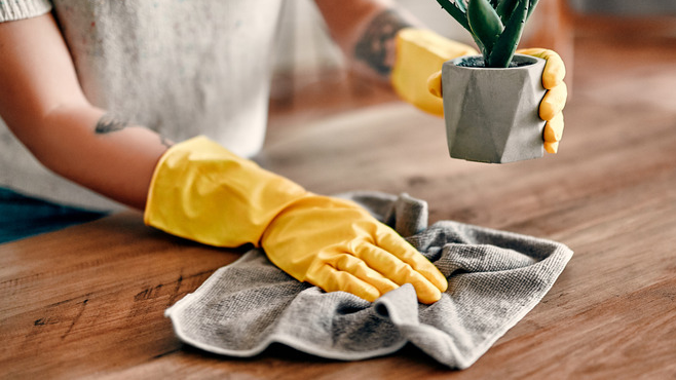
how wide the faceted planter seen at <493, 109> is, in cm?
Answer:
9
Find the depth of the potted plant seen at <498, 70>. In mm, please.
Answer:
869
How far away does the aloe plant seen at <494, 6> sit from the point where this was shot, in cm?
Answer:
91
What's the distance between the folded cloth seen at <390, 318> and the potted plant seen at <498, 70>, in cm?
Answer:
23
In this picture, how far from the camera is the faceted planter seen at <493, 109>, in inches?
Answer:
35
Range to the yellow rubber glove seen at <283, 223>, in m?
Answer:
0.99
